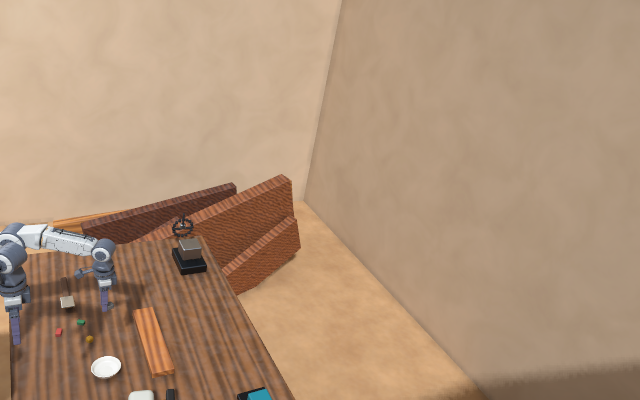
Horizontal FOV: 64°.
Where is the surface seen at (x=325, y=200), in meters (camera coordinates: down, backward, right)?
(0.005, -5.003, 0.054)

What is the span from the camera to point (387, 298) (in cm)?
414.1

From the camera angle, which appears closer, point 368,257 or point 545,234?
point 545,234

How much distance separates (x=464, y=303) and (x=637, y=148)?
151.9 cm

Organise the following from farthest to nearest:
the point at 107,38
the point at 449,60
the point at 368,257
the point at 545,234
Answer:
1. the point at 368,257
2. the point at 107,38
3. the point at 449,60
4. the point at 545,234

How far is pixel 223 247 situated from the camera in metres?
3.797

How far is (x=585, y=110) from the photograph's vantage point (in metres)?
2.647

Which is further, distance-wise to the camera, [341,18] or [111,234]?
[341,18]

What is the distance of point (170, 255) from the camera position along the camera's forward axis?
9.179 feet

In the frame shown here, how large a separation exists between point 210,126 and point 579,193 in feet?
9.870

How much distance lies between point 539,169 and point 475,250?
723mm

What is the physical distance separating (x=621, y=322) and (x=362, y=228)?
7.439 ft

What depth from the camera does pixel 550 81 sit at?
9.214ft

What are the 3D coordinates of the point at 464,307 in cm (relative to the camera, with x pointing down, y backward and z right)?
(73.9, -349.4, 99.4)

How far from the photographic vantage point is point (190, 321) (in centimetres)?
237.3

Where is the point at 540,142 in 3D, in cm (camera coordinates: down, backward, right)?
(-32.7, -289.0, 125.4)

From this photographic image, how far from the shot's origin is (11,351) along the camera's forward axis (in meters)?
2.037

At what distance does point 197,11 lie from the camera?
3963mm

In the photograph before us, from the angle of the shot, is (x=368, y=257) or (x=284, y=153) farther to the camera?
(x=284, y=153)

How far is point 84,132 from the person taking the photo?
399.6cm

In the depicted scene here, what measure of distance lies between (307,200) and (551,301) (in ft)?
9.448

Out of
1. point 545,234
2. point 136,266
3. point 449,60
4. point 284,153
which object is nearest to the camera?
point 136,266

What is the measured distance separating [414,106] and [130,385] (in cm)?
270.6
